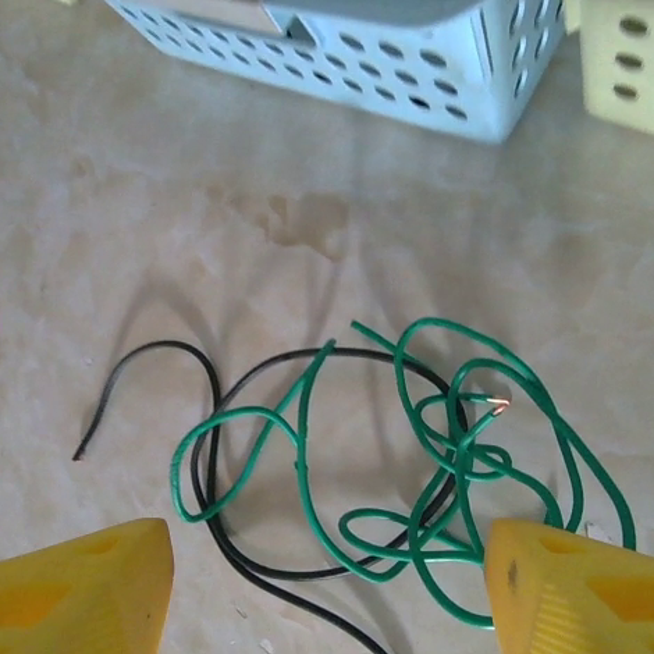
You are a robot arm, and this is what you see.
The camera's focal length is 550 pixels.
Would the perforated plastic basket near (x=447, y=66) get closer to the centre if the camera's view shifted left? Answer in JSON.
=> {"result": "no"}
Would it be wrong to say the part of the perforated plastic basket near (x=447, y=66) is in the left half of the picture? Answer in JSON.
=> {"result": "yes"}
